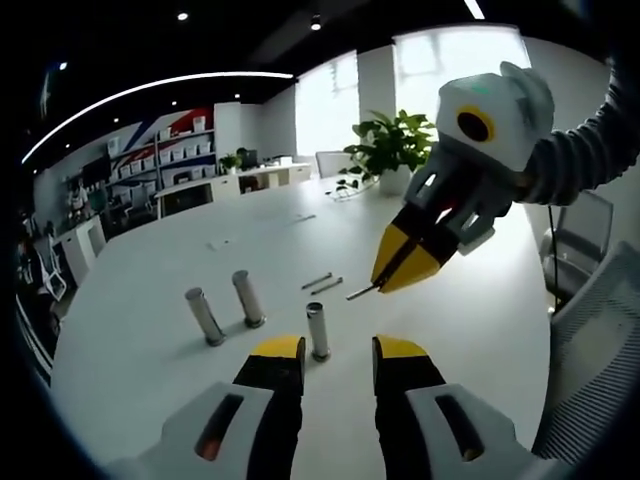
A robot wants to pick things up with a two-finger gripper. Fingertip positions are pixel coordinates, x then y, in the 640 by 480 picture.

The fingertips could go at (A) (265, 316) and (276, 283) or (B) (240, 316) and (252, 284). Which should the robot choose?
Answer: B

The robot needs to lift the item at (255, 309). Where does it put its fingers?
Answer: [[230, 304], [266, 293]]

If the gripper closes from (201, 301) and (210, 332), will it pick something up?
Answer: Yes

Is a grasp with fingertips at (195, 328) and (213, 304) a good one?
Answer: Yes

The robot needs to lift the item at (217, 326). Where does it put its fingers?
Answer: [[187, 324], [221, 308]]

